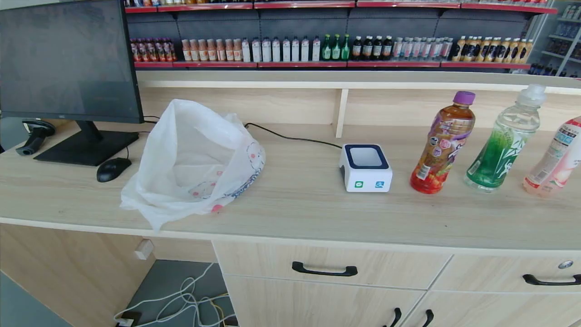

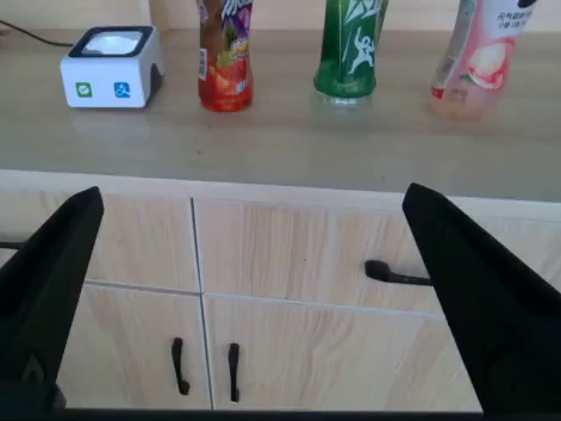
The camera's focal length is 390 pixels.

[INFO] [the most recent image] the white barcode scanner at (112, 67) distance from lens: 44.8 cm
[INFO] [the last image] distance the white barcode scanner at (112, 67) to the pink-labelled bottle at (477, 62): 39.2 cm
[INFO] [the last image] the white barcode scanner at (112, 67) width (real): 12.4 cm
